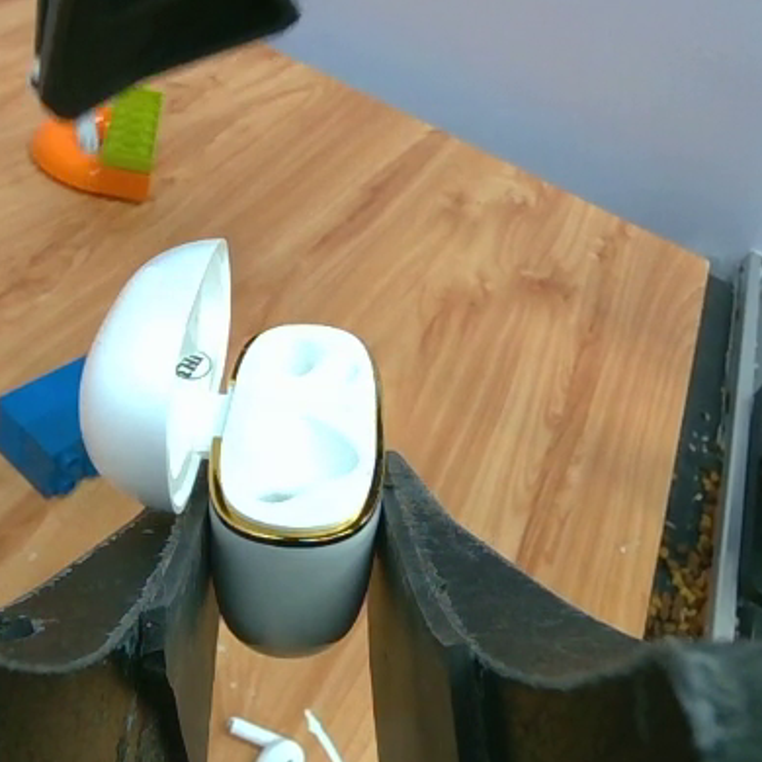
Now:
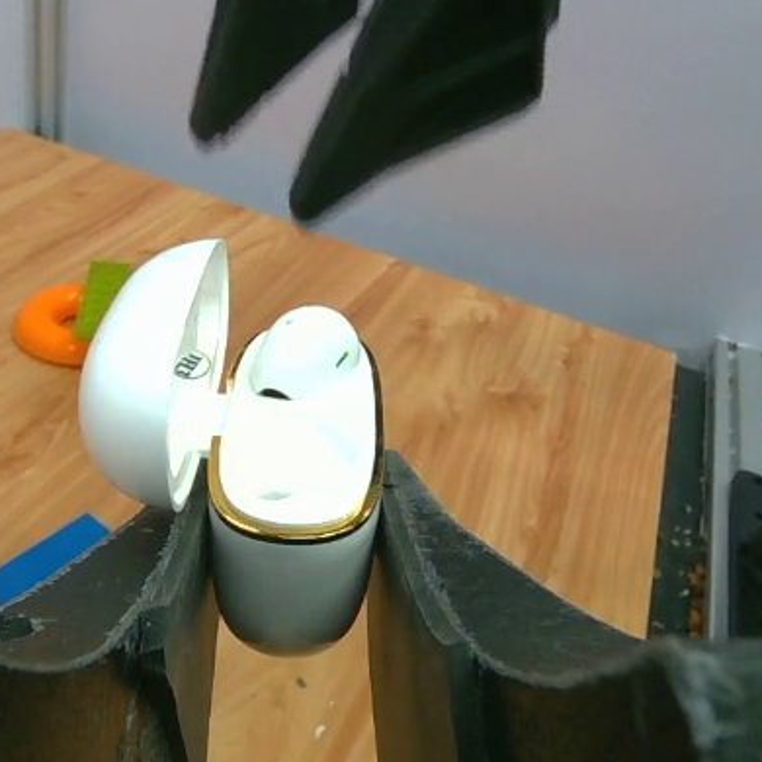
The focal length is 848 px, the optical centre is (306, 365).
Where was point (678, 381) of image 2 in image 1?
[709, 290]
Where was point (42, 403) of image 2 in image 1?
[61, 227]
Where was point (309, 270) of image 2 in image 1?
[344, 126]
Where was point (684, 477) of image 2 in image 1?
[708, 384]
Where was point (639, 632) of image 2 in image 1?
[654, 536]
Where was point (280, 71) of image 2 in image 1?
moved
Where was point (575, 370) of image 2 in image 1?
[609, 264]
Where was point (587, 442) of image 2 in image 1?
[616, 337]
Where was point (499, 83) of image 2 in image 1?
moved
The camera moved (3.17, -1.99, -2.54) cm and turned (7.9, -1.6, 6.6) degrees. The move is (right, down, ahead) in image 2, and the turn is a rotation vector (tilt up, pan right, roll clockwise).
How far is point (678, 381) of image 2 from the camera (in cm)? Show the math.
In image 1: (709, 290)
Lens distortion: small
Without the rotation = (709, 290) rotated by (-7.9, 1.6, -6.6) degrees = (731, 359)
Shift in x = 731 - 678 = 53 px
Pixels from centre = 731 - 306 = 425 px
Depth = (focal length · move right - pixels from centre · move ahead) / shift = (848 · 3.17 - 425 · (-2.54)) / 53 = (2688.16 - (-1079.5)) / 53 = 3767.66 / 53 = 71.1 cm
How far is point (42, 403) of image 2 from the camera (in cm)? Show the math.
In image 1: (61, 227)
Lens distortion: small
Without the rotation = (61, 227) rotated by (-7.9, 1.6, -6.6) degrees = (82, 373)
Shift in x = 82 - 42 = 40 px
Pixels from centre = 82 - 306 = -224 px
Depth = (focal length · move right - pixels from centre · move ahead) / shift = (848 · 3.17 - (-224) · (-2.54)) / 40 = (2688.16 - 568.96) / 40 = 2119.2 / 40 = 53.0 cm
